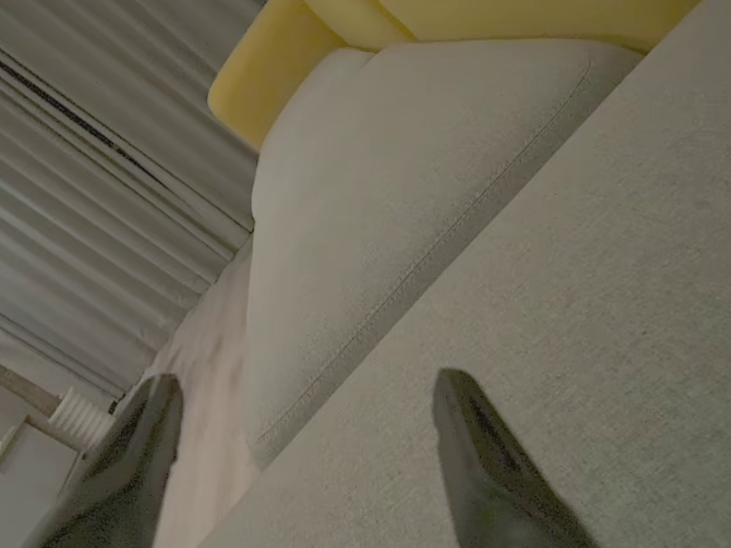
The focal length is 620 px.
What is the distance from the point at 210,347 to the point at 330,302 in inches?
86.28

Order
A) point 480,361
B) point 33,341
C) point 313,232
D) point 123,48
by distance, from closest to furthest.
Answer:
point 480,361
point 313,232
point 123,48
point 33,341

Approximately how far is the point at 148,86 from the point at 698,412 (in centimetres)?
367.5

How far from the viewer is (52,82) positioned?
339.0cm

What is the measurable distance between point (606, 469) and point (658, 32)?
1.584ft

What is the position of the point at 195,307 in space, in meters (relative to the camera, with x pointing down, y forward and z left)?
(0.209, 3.841, 1.075)

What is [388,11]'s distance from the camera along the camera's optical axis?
158.0 centimetres

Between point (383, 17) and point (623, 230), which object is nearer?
point (623, 230)

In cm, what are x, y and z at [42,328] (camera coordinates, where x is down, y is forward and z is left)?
(34.4, 378.5, 207.2)

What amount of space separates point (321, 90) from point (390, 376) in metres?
1.671

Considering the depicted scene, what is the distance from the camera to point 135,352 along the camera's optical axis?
12.845ft

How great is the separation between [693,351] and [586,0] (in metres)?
0.498

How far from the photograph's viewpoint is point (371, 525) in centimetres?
29.6

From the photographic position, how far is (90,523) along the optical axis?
0.251 feet

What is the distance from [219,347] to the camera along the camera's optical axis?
2.599 m

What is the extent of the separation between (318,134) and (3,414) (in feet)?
9.430

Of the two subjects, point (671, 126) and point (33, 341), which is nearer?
point (671, 126)

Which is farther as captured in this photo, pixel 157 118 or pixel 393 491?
pixel 157 118

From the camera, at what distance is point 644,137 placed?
354mm

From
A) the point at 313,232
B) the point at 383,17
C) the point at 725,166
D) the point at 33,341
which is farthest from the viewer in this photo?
the point at 33,341

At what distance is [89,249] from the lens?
12.102 feet

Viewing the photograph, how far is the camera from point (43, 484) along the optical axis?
2.615m

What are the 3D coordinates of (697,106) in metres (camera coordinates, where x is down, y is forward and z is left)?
(-0.081, 0.333, -0.163)
